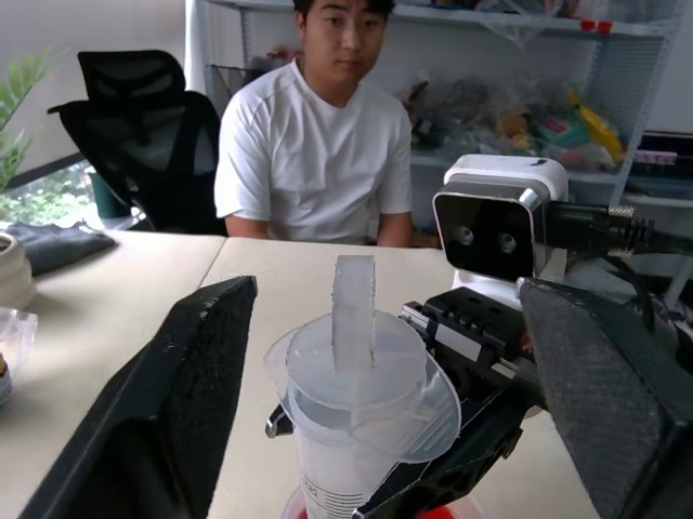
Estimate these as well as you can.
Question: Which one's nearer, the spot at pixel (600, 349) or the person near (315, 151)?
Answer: The spot at pixel (600, 349).

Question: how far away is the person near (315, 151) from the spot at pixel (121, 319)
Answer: 0.547 metres.

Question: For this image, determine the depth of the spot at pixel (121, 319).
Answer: 0.470 metres.

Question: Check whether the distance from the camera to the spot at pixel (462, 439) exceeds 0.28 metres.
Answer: No.

